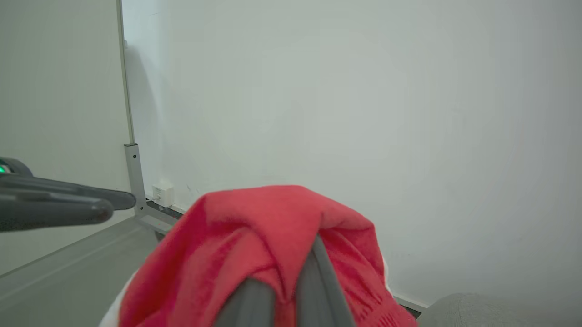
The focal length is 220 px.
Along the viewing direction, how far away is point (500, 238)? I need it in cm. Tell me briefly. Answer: Point (500, 238) appears at a camera distance of 50.2 centimeters.
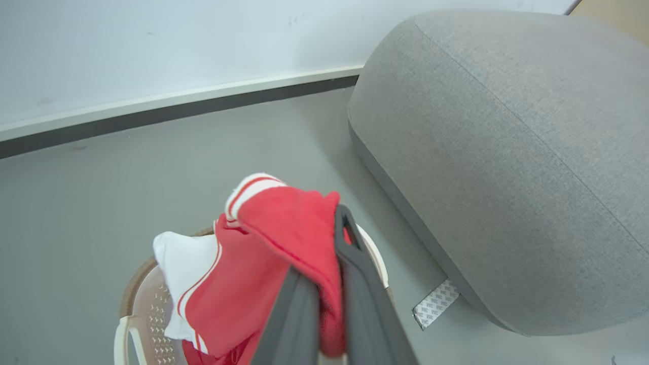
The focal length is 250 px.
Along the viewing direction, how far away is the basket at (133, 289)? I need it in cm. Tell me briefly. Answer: The basket at (133, 289) appears at a camera distance of 26.7 centimeters.
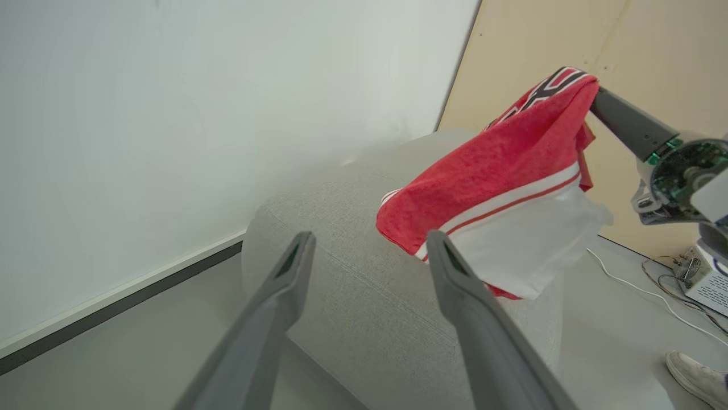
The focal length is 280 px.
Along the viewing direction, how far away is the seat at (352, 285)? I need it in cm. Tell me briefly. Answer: The seat at (352, 285) appears at a camera distance of 41.5 centimeters.
